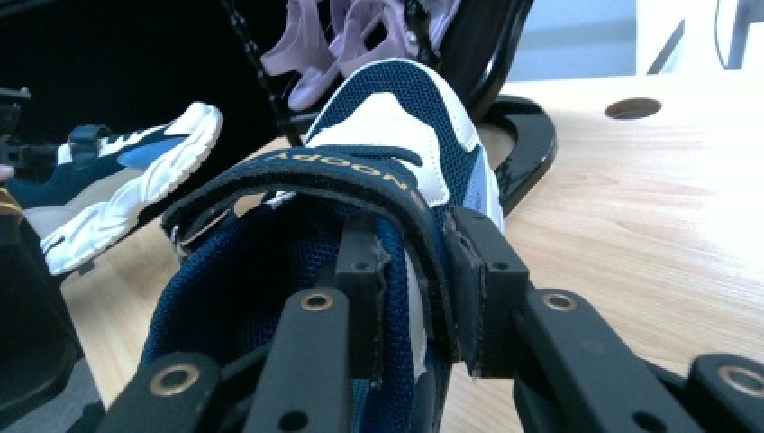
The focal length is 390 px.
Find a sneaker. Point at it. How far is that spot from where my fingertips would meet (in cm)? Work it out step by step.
Where the fingertips would meet: pixel (412, 238), depth ≈ 11.2 cm
Sneaker: pixel (118, 172), depth ≈ 37.7 cm
Forward = object depth - fingertip depth = 37.7 - 11.2 = 26.5 cm
Right of the fingertips ≈ -26.4 cm
Down from the fingertips ≈ -4.9 cm
Total distance = √(forward² + right² + down²) = √(26.5² + (-26.4)² + (-4.9)²) = 37.7 cm
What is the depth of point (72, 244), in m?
0.368
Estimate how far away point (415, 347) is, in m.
0.091
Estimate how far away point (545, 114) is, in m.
0.429
